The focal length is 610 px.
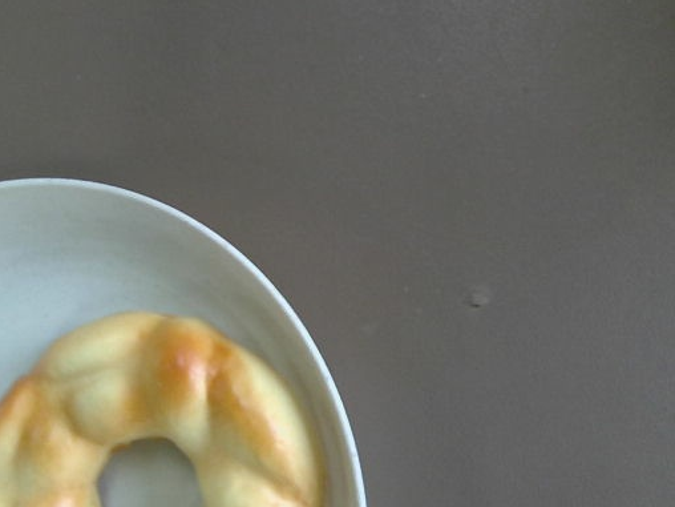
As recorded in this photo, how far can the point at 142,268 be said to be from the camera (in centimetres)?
20.2

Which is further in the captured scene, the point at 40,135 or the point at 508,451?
the point at 40,135

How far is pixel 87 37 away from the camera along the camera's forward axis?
0.704ft

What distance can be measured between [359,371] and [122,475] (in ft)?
0.270

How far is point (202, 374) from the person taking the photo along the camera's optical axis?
171 millimetres

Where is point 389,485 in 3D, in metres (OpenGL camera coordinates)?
(0.016, -0.070, -0.190)

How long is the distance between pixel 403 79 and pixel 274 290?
0.080 metres

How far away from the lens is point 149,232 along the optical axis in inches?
7.70

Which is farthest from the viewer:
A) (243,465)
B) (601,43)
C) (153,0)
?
(153,0)

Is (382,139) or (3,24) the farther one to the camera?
(3,24)

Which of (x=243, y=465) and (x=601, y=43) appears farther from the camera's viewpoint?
(x=601, y=43)

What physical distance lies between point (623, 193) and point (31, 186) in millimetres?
183

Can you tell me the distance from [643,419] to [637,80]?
0.101 m

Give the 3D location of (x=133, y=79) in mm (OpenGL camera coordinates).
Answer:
(-71, 61, -211)

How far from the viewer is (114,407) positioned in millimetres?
177

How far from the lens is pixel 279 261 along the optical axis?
0.199m

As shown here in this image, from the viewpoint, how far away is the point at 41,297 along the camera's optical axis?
0.207 m

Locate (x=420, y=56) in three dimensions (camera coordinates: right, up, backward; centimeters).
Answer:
(2.7, 6.4, -19.8)

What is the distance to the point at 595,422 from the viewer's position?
0.603ft

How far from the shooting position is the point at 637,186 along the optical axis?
0.187 m

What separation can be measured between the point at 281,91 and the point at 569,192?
0.320 ft

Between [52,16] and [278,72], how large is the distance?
8.9 centimetres

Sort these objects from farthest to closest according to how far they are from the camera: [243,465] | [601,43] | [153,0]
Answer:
1. [153,0]
2. [601,43]
3. [243,465]
